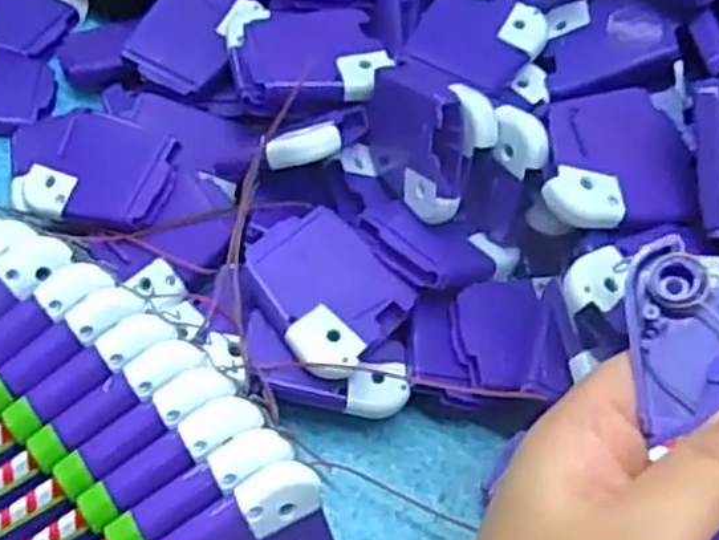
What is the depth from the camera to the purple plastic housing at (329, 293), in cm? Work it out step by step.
Edges: (267, 230), (379, 345)
Actual size parallel to the image plane ≈ 6.2 cm
Apparent size = sqrt((379 - 267)^2 + (345 - 230)^2) = 161 px
Focal length ≈ 830 px
Distance from the camera = focal length * actual size / apparent size = 830 * 6.2 / 161 = 32.0 cm
